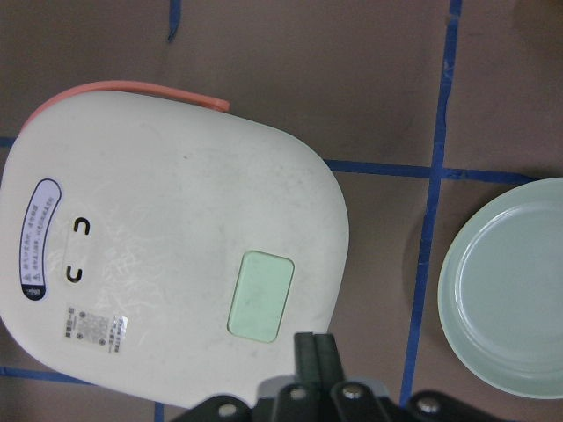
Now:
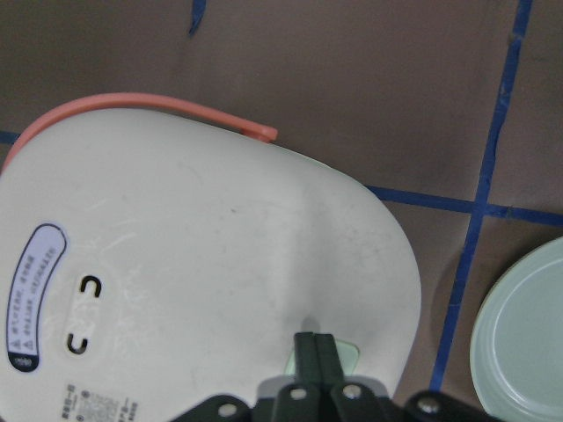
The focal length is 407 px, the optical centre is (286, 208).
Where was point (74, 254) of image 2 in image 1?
[67, 201]
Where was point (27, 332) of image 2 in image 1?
[35, 267]
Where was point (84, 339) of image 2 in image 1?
[79, 269]
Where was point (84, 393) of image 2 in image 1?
[81, 314]
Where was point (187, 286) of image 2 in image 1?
[154, 219]
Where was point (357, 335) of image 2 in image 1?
[291, 251]
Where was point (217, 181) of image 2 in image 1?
[171, 136]
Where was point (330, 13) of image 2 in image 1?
[287, 12]
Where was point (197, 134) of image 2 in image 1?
[156, 103]
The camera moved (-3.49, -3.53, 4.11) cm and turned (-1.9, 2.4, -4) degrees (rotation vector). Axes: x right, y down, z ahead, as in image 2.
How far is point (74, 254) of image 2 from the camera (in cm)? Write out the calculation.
Same point in image 1: (67, 201)
Lens distortion: small
With the camera's turn undone = (67, 201) rotated by (1.9, -2.4, 4) degrees = (46, 171)
Parallax in y = 171 - 254 = -83 px
Pixels from centre = 171 - 208 = -37 px
Depth = (focal length * move down - pixels from centre * move ahead) / parallax = (407 * (-3.53) - (-37) * 4.11) / (-83) = (-1436.71 - (-152.07)) / (-83) = -1284.64 / (-83) = 15.5 cm
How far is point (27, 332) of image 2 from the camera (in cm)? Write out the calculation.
Same point in image 1: (35, 267)
Lens distortion: small
With the camera's turn undone = (35, 267) rotated by (1.9, -2.4, 4) degrees = (9, 236)
Parallax in y = 236 - 332 = -96 px
Pixels from centre = 236 - 208 = 28 px
Depth = (focal length * move down - pixels from centre * move ahead) / parallax = (407 * (-3.53) - 28 * 4.11) / (-96) = (-1436.71 - 115.08) / (-96) = -1551.79 / (-96) = 16.2 cm
